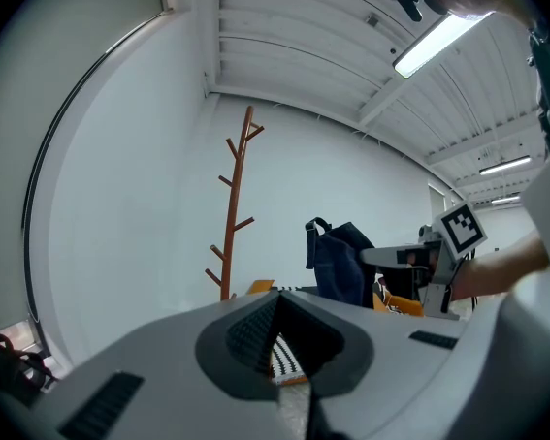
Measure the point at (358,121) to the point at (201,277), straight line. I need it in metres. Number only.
2.490

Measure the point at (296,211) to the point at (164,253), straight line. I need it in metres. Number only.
1.232

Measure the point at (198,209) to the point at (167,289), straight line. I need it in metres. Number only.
0.764

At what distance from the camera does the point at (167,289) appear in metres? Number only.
1.043

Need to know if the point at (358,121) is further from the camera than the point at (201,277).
yes

